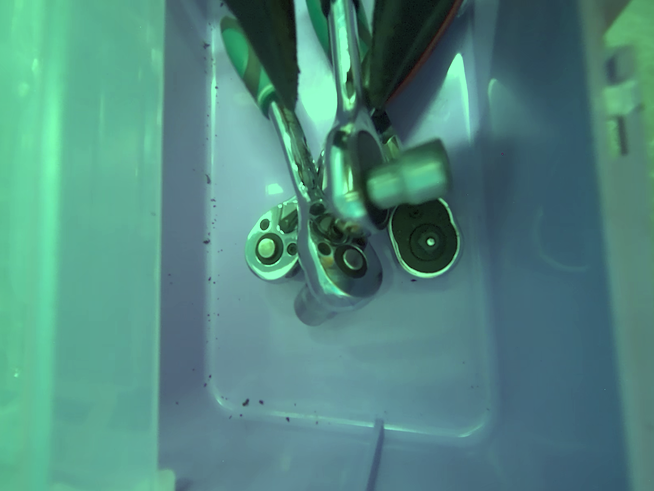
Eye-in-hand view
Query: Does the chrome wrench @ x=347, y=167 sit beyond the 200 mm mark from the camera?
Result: no
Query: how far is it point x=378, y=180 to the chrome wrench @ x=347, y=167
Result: around 11 mm
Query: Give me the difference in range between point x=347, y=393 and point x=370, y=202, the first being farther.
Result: around 38 mm
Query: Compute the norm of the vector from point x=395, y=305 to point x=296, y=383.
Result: around 60 mm
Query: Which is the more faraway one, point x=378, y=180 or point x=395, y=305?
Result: point x=395, y=305
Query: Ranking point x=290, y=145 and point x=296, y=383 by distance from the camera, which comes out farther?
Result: point x=296, y=383
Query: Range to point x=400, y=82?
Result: around 114 mm
